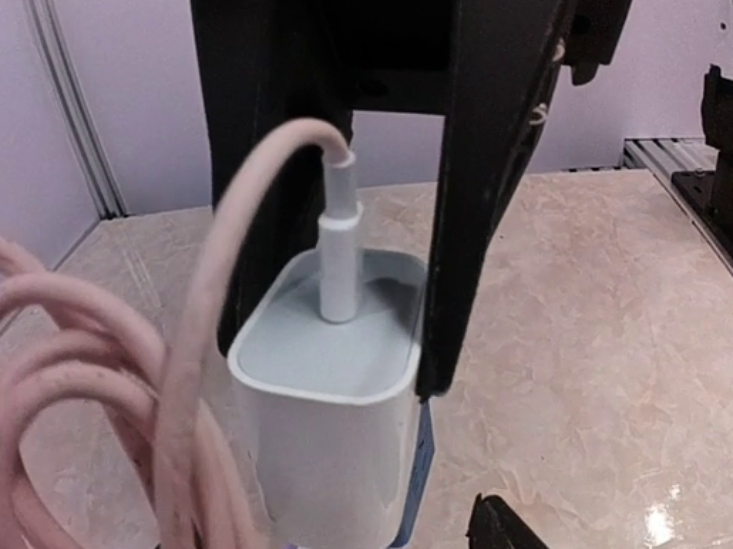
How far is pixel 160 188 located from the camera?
0.690m

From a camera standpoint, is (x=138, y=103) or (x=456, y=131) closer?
(x=456, y=131)

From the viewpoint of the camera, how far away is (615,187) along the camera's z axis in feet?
1.608

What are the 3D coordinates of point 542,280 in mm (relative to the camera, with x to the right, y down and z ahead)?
(140, 5, 384)

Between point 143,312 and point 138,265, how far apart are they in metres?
0.096

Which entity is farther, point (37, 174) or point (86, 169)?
point (86, 169)

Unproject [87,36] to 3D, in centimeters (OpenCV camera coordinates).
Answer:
(-37.6, -32.6, 55.7)

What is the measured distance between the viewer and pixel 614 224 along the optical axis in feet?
1.419

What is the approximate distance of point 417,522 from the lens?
0.782 ft

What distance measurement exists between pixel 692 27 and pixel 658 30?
0.052m

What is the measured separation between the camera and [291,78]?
8.8cm

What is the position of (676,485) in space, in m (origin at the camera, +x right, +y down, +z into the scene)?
(0.170, 0.114, 0.221)

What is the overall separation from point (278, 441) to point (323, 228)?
0.032 metres

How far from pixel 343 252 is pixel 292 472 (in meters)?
0.035

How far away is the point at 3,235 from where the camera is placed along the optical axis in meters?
0.484

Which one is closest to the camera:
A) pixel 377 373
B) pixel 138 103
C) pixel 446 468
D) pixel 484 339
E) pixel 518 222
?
pixel 377 373

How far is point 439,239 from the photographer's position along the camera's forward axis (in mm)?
73

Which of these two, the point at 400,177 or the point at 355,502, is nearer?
the point at 355,502

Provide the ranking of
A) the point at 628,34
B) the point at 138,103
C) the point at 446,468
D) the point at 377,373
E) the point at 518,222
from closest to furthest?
the point at 377,373, the point at 446,468, the point at 518,222, the point at 628,34, the point at 138,103

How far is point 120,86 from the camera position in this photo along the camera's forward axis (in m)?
0.600

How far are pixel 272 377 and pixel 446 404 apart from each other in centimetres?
25.0

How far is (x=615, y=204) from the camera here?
1.515ft

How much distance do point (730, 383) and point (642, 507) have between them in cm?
11.6
